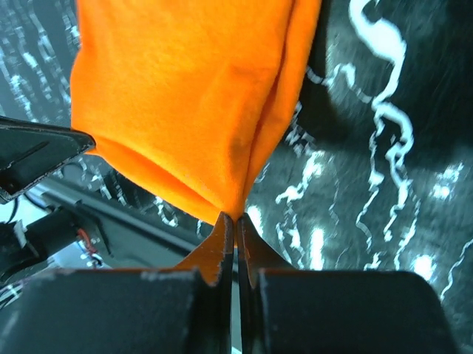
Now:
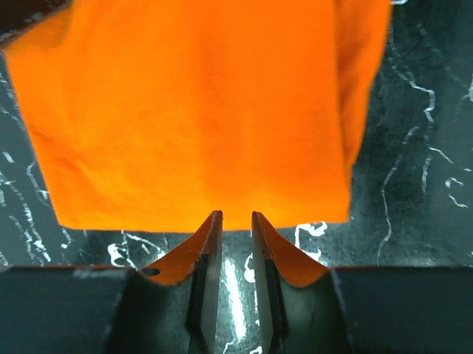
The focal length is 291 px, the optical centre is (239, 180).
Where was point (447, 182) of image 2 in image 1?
out of view
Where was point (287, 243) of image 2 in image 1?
on the gripper
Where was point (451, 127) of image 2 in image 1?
out of view
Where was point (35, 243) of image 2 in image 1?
[72, 30]
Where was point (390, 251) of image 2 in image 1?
out of view
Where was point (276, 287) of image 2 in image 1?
on the gripper
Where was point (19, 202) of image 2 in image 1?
out of view
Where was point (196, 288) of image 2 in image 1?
on the gripper
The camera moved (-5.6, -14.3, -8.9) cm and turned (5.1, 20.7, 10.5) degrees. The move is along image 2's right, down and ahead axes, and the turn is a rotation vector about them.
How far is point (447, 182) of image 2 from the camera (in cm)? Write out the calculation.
Same point in image 1: out of view, so can't triangulate
Estimated depth ≈ 17.6 cm
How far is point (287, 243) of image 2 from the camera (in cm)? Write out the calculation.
Same point in image 1: it moves with the camera, so can't triangulate
Estimated depth ≈ 9.9 cm
